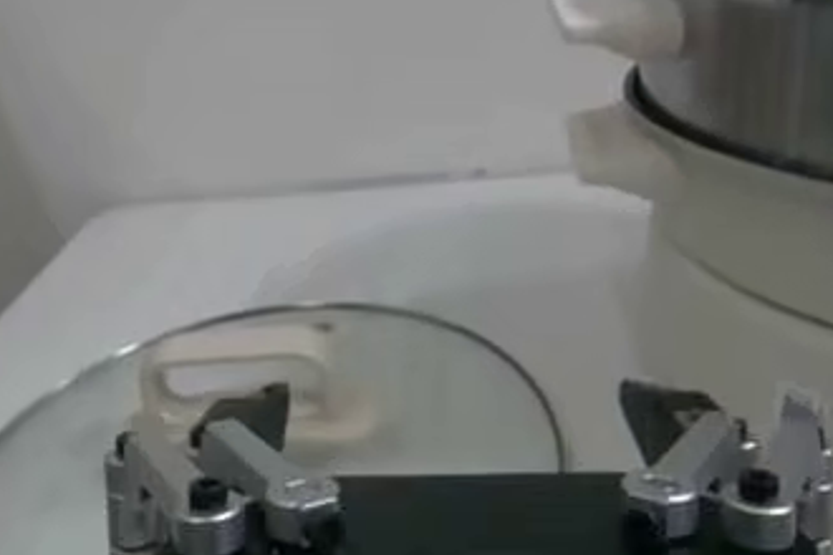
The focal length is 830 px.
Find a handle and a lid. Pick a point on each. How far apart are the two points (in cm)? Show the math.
Handle: pixel (617, 16), depth ≈ 32.1 cm
Lid: pixel (420, 402), depth ≈ 41.8 cm
Difference across the image ≈ 18.8 cm
Depth difference = 41.8 - 32.1 = 9.7 cm
Straight-line distance = sqrt(difference across the image^2 + depth difference^2) = sqrt(18.8^2 + 9.7^2) = 21.2 cm
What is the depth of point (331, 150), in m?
0.694
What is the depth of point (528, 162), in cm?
69.4
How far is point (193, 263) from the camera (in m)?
0.602
